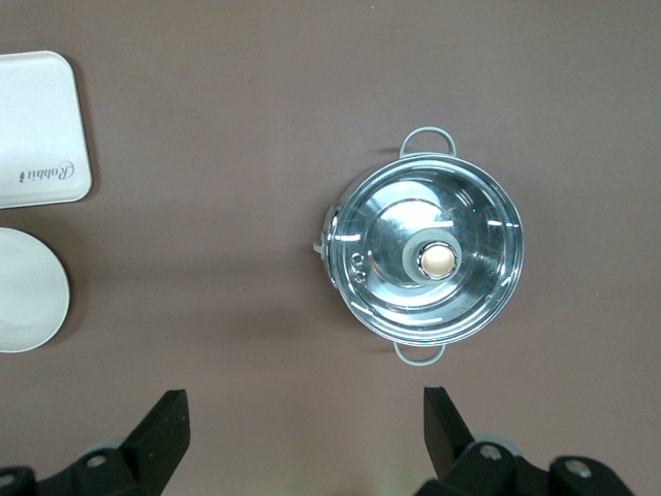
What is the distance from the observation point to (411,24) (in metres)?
0.583

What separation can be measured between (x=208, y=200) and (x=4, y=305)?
1.212 ft

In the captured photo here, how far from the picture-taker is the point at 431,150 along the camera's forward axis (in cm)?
60.9

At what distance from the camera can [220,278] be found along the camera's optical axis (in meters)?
0.636

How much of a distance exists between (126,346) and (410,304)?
464 mm

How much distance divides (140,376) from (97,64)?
492 millimetres

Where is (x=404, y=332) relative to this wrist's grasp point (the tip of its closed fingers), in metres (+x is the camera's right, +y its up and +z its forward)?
(0.105, -0.049, 0.365)

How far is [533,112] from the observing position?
1.963 feet

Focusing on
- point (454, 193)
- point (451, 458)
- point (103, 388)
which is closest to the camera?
point (451, 458)

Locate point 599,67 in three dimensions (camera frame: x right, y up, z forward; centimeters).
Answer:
(39.7, 27.1, 58.9)

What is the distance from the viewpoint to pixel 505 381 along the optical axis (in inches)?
25.81

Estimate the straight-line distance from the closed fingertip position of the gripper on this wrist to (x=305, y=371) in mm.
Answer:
512

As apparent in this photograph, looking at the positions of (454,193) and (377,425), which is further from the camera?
(377,425)

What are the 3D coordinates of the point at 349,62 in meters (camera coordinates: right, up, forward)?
(0.024, 0.278, 0.590)

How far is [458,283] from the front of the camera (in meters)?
0.576

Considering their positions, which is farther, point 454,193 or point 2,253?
point 2,253

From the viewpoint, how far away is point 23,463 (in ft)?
2.222

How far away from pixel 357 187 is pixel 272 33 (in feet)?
0.940

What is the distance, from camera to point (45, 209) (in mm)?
621

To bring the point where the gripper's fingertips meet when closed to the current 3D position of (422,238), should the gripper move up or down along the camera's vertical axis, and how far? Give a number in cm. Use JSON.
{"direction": "up", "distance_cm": 7.3}

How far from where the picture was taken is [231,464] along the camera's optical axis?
0.677 metres

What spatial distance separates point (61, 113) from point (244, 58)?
0.288 meters

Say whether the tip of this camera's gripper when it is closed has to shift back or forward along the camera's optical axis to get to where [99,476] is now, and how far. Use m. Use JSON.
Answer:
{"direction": "back", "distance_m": 0.067}

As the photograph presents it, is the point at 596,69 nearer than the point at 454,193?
No

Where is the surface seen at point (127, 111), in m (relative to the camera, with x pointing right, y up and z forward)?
(-0.311, 0.210, 0.600)

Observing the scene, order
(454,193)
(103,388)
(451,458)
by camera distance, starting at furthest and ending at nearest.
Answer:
(103,388) > (454,193) > (451,458)

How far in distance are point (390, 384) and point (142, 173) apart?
520 millimetres
